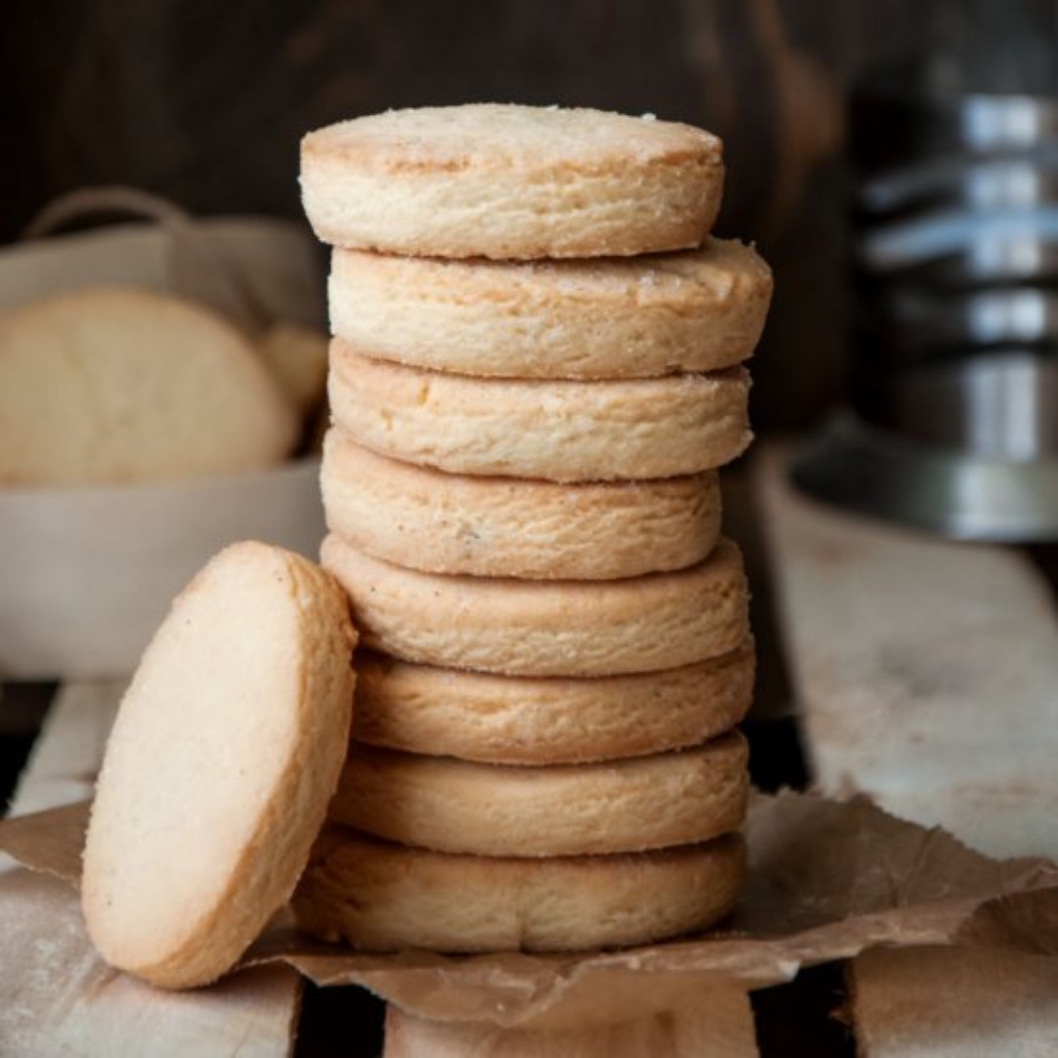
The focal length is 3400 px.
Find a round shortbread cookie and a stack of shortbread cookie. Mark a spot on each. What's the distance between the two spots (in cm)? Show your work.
Round shortbread cookie: pixel (220, 766), depth ≈ 46.2 cm
Stack of shortbread cookie: pixel (533, 528), depth ≈ 46.2 cm
Difference across the image ≈ 5.4 cm
Depth difference = 46.2 − 46.2 = 0.0 cm
Distance = √(difference across the image² + depth difference²) = √(5.4² + 0.0²) = 5.4 cm
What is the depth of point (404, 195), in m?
0.453
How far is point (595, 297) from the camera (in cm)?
45.2
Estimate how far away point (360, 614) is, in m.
0.474
